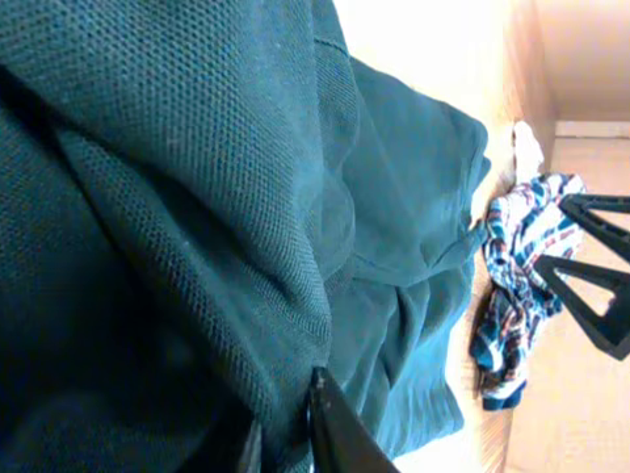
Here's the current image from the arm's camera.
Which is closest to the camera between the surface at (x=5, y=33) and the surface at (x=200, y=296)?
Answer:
The surface at (x=5, y=33).
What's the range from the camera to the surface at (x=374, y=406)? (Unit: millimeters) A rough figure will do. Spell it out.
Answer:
Two hundred twenty-three millimetres.
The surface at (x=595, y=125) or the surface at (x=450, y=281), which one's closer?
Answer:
The surface at (x=450, y=281).
